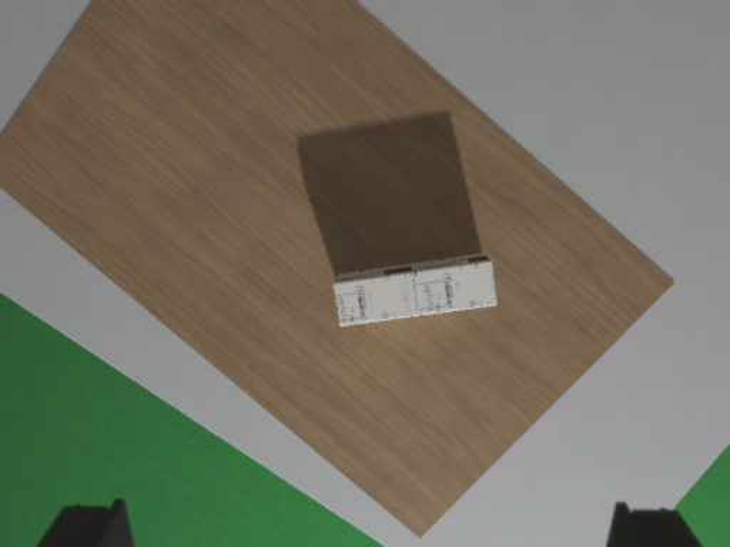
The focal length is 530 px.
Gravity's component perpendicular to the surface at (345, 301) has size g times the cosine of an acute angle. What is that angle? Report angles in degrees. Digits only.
0
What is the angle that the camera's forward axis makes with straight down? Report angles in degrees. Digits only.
9
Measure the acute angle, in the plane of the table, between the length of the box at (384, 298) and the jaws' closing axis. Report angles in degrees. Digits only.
9
